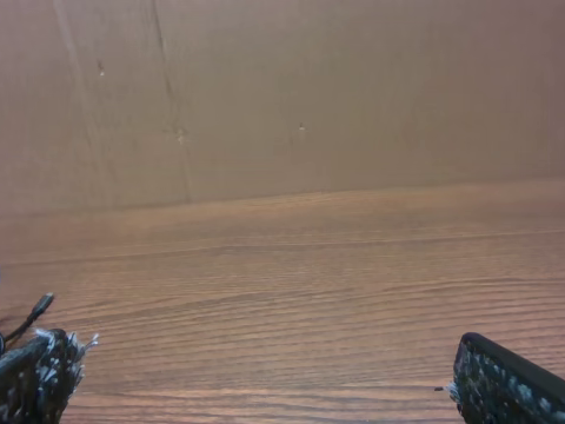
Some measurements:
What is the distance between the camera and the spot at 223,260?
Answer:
Approx. 18.7 inches.
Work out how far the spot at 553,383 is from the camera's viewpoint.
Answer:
Approx. 2.7 inches.
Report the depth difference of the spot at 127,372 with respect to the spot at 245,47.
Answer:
Approx. -8.7 inches.
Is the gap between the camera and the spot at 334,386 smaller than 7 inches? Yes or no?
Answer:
No.
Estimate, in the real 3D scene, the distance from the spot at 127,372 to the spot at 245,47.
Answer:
Approx. 17.5 inches.
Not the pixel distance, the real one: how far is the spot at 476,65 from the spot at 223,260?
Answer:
Approx. 17.8 inches.
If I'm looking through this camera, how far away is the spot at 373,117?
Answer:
Approx. 23.1 inches.
